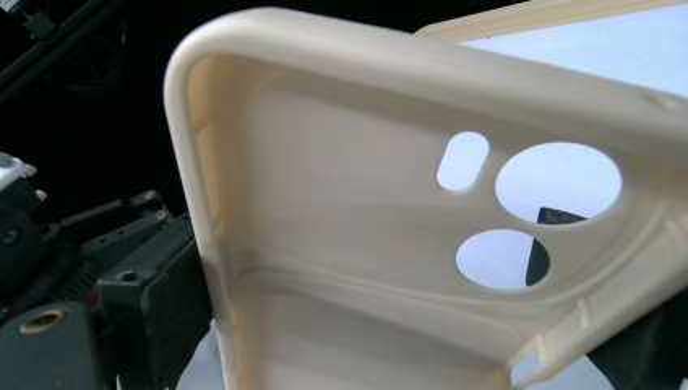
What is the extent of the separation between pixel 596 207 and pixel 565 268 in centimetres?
13.3

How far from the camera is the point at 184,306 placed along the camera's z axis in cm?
7.4

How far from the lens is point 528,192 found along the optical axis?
204 mm

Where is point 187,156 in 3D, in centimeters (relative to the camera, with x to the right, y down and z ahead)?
(-2.8, -0.7, 6.3)

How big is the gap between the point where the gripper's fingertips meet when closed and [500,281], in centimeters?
10.7

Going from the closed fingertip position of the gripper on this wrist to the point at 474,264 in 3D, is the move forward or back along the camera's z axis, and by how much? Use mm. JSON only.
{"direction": "forward", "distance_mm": 85}

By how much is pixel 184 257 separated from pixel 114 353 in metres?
0.021

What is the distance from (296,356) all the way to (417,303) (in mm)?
43

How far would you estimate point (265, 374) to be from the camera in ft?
0.377

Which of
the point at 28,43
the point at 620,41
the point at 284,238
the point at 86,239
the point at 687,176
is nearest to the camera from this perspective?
the point at 687,176

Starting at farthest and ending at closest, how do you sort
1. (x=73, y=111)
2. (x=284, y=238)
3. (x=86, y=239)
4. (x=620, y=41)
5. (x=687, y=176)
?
(x=73, y=111) > (x=620, y=41) > (x=86, y=239) > (x=284, y=238) > (x=687, y=176)

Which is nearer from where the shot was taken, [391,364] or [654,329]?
[654,329]

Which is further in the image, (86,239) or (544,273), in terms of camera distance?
(86,239)

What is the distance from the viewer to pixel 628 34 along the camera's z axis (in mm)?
231

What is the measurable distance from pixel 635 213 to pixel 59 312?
0.344 ft

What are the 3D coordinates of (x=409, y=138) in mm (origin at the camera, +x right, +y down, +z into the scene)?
(12, -10, 62)

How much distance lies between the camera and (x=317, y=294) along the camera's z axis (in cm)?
8.6

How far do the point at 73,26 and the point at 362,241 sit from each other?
88.3 cm

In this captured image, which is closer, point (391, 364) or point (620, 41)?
point (391, 364)

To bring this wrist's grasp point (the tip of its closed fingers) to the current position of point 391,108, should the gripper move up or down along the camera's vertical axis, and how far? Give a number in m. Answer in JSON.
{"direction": "up", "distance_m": 0.021}

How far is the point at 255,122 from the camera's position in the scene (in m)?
0.065

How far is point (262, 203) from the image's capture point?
75mm

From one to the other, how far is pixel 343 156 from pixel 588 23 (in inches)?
11.57

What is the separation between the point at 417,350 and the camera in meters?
0.091

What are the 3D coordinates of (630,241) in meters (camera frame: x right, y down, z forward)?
(0.053, 0.009, 0.064)

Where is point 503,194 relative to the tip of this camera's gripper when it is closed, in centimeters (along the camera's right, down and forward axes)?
(8.9, -0.7, 10.2)

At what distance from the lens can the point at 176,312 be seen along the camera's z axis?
0.235ft
